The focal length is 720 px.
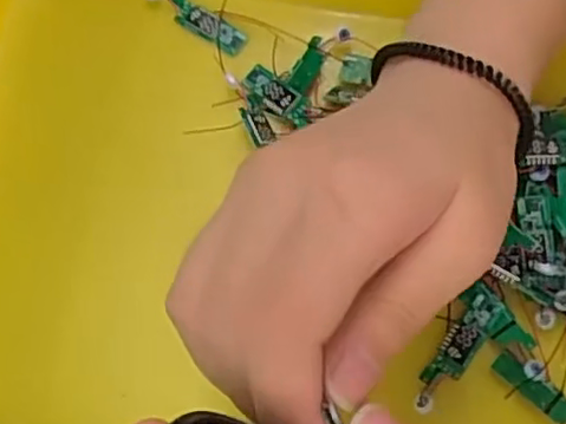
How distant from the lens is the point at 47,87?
31.6cm

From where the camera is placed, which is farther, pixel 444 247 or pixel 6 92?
pixel 6 92

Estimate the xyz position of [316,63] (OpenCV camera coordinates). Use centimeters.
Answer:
(1.5, -6.5, 32.2)

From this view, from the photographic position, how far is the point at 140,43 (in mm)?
332

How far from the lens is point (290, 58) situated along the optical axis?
33.3 cm

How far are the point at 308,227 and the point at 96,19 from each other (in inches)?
8.45

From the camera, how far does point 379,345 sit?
0.17 meters

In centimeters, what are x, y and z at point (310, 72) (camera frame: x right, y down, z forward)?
(1.2, -6.1, 32.0)

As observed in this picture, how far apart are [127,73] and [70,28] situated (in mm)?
33

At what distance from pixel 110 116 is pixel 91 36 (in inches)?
1.56

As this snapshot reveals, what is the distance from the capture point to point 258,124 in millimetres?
308

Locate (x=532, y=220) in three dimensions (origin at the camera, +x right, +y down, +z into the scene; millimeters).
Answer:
(98, 3, 279)

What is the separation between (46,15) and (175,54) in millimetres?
59

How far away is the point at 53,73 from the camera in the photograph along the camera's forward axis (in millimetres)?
319

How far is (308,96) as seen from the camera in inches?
12.43

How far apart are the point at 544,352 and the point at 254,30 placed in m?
0.19

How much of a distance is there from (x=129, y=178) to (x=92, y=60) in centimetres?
5.6

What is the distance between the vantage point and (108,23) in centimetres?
33.2

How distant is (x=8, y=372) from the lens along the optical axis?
292 millimetres
